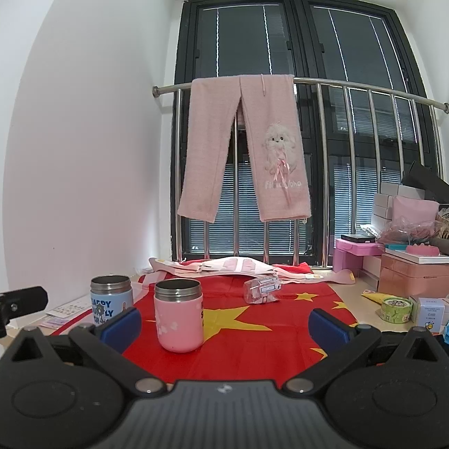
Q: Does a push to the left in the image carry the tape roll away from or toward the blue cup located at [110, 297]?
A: toward
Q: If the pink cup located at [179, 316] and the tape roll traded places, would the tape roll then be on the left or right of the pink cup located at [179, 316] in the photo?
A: left
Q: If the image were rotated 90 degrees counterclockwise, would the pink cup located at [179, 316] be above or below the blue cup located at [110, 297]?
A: above
